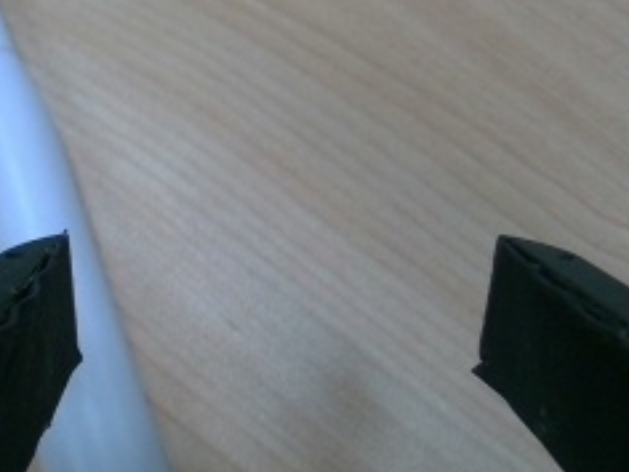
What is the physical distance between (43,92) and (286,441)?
0.12m

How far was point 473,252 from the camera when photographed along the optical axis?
170 mm

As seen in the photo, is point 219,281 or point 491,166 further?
point 491,166

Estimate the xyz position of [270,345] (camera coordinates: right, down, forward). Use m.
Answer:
(-0.012, 0.028, 0.149)

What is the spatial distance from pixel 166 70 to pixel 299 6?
1.95 inches

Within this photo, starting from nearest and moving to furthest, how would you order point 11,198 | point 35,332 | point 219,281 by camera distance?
1. point 35,332
2. point 11,198
3. point 219,281

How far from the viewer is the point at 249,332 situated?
149 mm

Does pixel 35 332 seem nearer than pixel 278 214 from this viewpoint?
Yes

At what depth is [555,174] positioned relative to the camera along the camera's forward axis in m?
0.18

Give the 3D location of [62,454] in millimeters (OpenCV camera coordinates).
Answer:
(-54, 47, 117)

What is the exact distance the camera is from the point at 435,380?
155 millimetres

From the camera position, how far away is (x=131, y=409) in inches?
4.92

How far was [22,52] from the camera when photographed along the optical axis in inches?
6.53

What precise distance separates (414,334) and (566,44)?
11.4 centimetres

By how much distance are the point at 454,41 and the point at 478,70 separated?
13mm

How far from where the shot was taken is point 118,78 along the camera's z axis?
16.8 cm

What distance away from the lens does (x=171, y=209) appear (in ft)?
0.52
